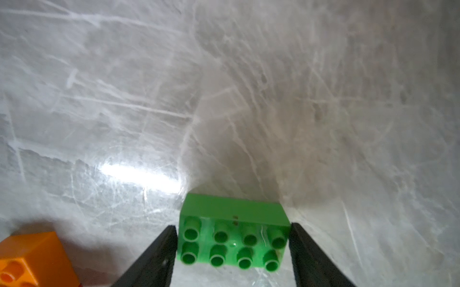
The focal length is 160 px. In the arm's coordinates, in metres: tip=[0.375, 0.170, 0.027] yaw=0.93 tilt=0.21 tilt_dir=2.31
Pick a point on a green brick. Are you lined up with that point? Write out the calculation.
Green brick: at (234, 238)
Spot straight below the gripper: (230, 234)
Error right in the picture ≈ 0.002 m
Error up in the picture ≈ 0.000 m
Picture right, in the arm's axes = (cos(yaw), sin(yaw)) = (cos(0.93), sin(0.93)) = (0.598, 0.802)
Picture up, in the arm's axes = (-sin(yaw), cos(yaw)) = (-0.802, 0.598)
Move = error right · picture right + error up · picture up = 0.002 · (0.598, 0.802) + 0.000 · (-0.802, 0.598) = (0.001, 0.002) m
Goal = tip + move = (0.375, 0.170) + (0.001, 0.002) = (0.376, 0.172) m
Distance to move = √(0.001² + 0.002²) = 0.002 m
Lined up (within 0.02 m)? 0.002 < 0.02, so yes
